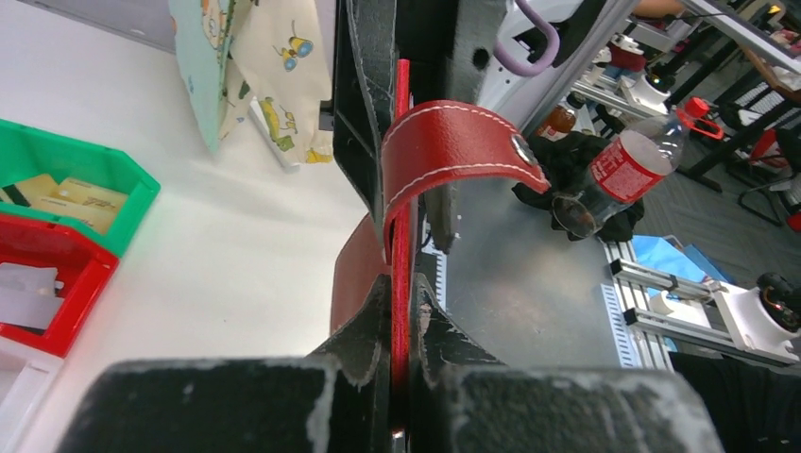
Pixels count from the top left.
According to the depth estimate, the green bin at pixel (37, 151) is 50.0 cm from the camera.
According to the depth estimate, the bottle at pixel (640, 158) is 67.9 cm from the camera.
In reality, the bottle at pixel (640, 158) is 10.1 cm wide.
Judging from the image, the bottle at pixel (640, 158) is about 31.5 cm long.
